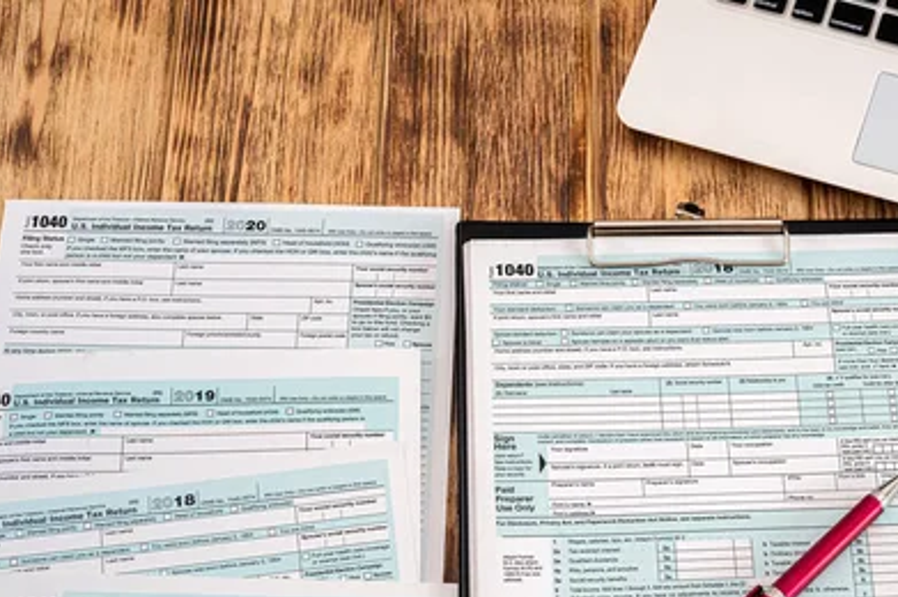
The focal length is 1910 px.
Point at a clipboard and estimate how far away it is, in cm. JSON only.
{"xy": [469, 591], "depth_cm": 85.5}
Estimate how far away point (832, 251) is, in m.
0.918
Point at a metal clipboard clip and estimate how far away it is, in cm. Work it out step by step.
Pixel: (687, 228)
Edges: (586, 239), (788, 239)
Size in pixels = 788 − 586 = 202 px
Real size ≈ 9.7 cm
Distance = focal length × real size ÷ size in pixels = 1910 × 9.7 ÷ 202 = 91.7 cm
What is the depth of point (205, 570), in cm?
86.1
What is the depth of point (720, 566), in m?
0.862
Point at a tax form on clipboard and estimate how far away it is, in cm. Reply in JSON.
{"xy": [669, 529], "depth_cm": 86.8}
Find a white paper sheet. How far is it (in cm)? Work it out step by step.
Pixel: (240, 292)
Edges: (1, 251), (451, 329)
Size in pixels = √((451 − 1)² + (329 − 251)²) = 457 px
Real size ≈ 21.8 cm
Distance = focal length × real size ÷ size in pixels = 1910 × 21.8 ÷ 457 = 91.1 cm
